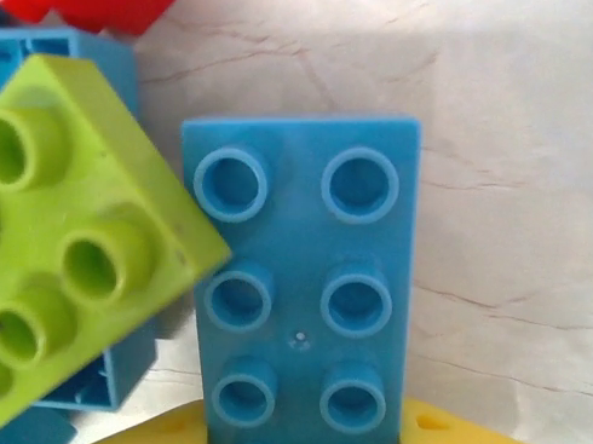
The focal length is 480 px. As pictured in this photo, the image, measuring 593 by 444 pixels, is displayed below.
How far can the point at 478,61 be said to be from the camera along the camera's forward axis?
0.281 feet

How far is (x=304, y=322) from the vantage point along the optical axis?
68mm

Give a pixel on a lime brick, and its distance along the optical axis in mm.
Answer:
(22, 283), 64 mm

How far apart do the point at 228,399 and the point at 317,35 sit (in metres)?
0.07

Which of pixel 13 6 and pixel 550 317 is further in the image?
pixel 550 317

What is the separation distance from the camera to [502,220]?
91 mm

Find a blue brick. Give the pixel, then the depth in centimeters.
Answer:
(300,307), 6.8 centimeters

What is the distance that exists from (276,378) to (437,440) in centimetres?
2.7

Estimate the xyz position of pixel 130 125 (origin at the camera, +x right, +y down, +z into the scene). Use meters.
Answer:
(-0.022, -0.013, 0.063)

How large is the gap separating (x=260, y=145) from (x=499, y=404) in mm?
78

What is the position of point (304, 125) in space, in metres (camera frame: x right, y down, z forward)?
(0.001, -0.013, 0.063)

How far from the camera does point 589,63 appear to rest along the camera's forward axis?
0.275 ft

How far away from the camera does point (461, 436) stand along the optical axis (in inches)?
2.85

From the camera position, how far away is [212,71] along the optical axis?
91mm

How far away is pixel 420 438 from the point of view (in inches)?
2.84

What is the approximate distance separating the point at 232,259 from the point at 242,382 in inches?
0.78

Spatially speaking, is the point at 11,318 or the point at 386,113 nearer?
the point at 11,318

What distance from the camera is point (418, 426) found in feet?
0.25
